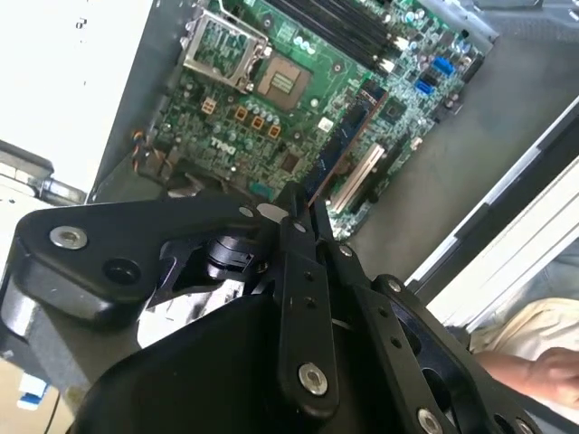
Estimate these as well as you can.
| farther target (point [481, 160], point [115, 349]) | point [481, 160] |
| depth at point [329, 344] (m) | 0.073 |
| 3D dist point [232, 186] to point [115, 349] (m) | 0.277 |
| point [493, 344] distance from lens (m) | 0.973 |
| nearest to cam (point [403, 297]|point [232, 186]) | point [403, 297] |
